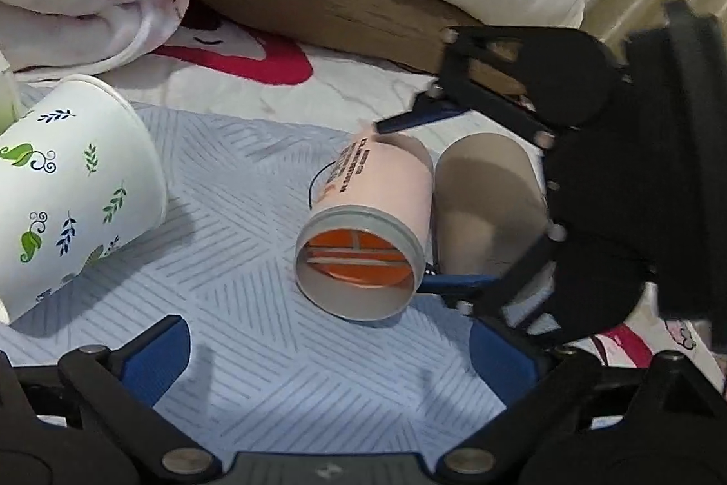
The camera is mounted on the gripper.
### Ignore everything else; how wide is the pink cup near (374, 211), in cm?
Roughly 6.0 centimetres.

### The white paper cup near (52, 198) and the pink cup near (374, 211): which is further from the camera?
The pink cup is the more distant one.

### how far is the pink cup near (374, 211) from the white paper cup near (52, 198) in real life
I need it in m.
They're about 0.134 metres apart.

